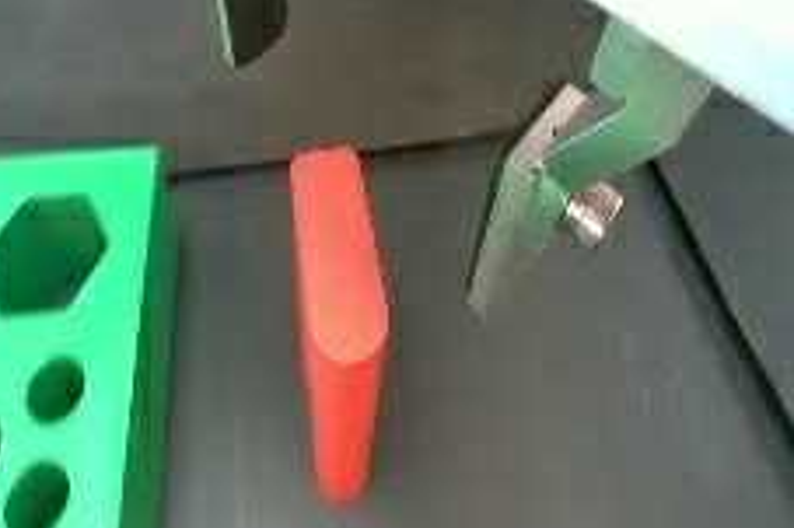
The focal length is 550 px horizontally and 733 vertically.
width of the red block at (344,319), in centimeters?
2.5
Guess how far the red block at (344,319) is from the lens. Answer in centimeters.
16.2
